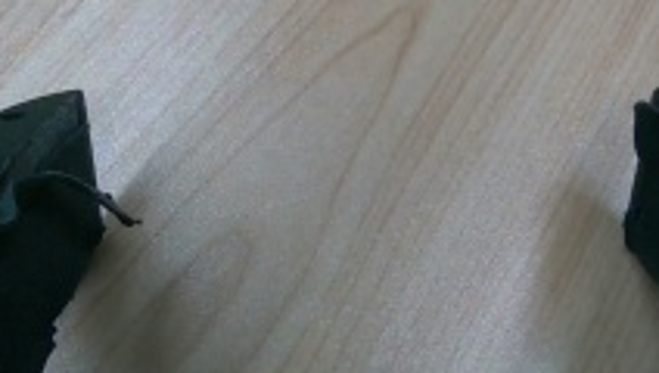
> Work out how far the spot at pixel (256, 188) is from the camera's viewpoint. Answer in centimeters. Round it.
The camera is 10 centimeters from the spot at pixel (256, 188).
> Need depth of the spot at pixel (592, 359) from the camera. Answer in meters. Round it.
The depth is 0.10 meters.
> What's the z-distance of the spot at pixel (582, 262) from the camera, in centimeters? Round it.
10 centimeters or so.
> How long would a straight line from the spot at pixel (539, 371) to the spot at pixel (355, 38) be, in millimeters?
Straight line: 59 millimeters.
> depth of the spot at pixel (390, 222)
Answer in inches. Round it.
Approximately 4 inches.
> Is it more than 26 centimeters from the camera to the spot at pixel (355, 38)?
No.
